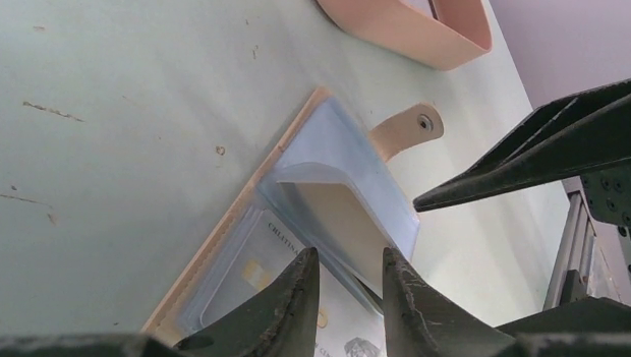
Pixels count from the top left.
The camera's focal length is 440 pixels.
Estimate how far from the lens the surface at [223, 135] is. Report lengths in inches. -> 7.1 inches
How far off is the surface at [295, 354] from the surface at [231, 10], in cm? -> 16.8 centimeters
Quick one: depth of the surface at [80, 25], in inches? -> 6.0 inches
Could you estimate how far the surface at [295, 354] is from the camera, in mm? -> 86 millimeters
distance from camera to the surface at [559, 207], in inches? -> 21.1 inches
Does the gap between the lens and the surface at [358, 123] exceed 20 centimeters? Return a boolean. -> true
